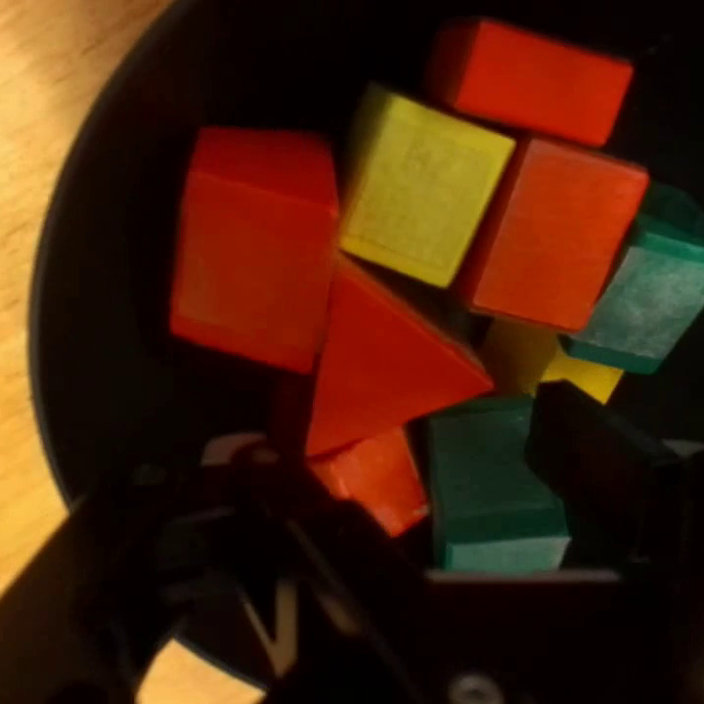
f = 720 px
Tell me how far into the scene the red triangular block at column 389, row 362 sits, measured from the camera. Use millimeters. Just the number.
151
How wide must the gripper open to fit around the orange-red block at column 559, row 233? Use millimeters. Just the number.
28
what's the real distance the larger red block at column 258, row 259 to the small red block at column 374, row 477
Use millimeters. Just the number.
59
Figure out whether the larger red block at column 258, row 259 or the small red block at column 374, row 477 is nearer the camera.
larger red block
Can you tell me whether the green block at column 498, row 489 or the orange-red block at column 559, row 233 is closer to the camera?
orange-red block
